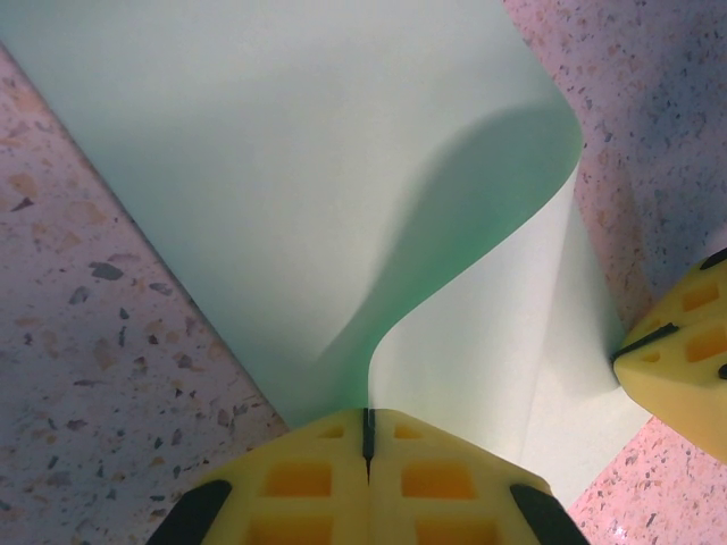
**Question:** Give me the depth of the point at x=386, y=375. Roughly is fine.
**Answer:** Somewhere near 99mm.

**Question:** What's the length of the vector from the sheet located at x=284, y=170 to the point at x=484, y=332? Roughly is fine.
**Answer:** ~60mm

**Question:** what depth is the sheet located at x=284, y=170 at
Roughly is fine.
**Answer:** The depth is 87mm.

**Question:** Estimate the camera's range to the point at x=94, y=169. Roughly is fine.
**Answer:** About 75mm.

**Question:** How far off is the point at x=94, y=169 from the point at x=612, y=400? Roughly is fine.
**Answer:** Just about 149mm.

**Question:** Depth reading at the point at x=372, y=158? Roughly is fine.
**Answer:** It's 94mm away.

